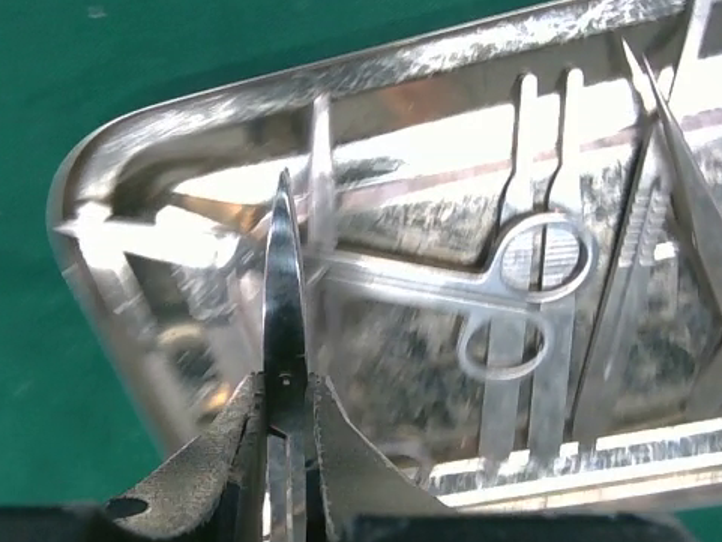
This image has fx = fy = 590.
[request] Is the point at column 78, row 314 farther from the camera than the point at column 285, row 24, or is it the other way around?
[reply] The point at column 78, row 314
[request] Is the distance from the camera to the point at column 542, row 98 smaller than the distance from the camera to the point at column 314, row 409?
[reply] No
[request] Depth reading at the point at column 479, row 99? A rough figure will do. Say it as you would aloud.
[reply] Fourteen centimetres
